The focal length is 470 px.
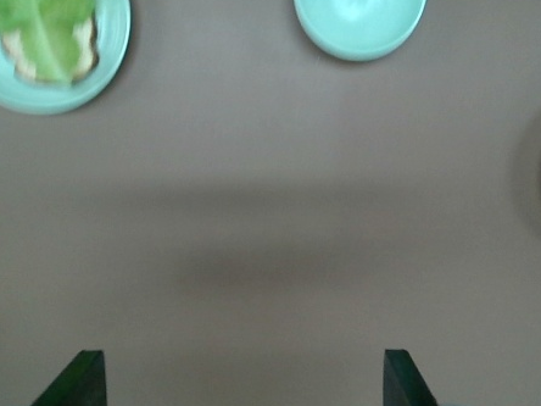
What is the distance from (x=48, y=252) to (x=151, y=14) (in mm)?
305

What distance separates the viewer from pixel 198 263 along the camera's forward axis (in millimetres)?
572

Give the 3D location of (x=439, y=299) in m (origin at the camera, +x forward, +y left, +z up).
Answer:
(0.589, -0.210, -0.119)

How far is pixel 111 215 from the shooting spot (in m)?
0.559

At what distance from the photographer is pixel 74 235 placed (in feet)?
1.848

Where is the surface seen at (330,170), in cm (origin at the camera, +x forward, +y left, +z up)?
(55.3, -7.1, 3.9)

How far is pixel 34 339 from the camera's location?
589 mm

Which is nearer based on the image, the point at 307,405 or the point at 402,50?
the point at 402,50

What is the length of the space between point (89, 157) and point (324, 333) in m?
0.353

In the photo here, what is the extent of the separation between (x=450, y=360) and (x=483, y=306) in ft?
0.266

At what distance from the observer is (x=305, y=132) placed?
54.4 centimetres

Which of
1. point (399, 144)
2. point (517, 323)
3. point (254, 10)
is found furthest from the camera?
point (517, 323)

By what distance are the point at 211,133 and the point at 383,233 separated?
0.236 m

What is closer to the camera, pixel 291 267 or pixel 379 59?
pixel 379 59

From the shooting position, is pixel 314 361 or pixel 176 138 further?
pixel 314 361

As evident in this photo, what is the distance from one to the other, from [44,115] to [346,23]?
1.165 ft

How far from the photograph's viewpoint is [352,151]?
549mm

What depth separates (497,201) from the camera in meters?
0.565

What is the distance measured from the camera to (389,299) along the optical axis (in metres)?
0.588

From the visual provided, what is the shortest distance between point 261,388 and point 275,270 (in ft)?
0.519

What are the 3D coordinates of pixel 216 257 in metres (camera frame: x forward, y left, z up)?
(0.571, 0.065, -0.065)

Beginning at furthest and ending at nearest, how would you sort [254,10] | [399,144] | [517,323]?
[517,323]
[399,144]
[254,10]

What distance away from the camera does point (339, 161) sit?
0.551 m
